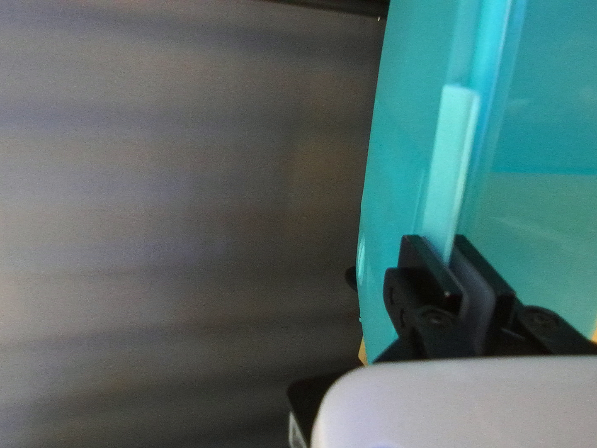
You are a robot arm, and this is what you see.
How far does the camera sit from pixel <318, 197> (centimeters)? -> ~74.3 cm.
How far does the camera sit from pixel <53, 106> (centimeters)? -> ~56.0 cm.
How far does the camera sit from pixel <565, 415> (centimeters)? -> ~7.4 cm.
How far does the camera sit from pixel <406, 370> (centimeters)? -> ~8.2 cm.
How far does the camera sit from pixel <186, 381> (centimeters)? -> ~74.7 cm.
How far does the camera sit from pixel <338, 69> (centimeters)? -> ~69.5 cm.
